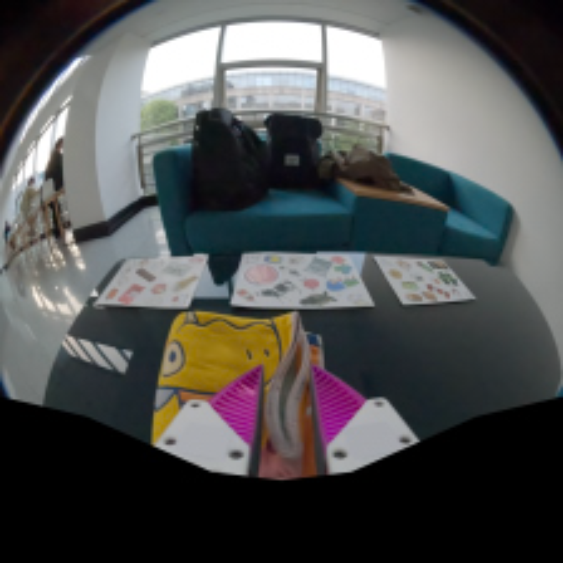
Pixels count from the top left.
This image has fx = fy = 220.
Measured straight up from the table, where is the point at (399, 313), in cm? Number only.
0.0
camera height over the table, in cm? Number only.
21.4
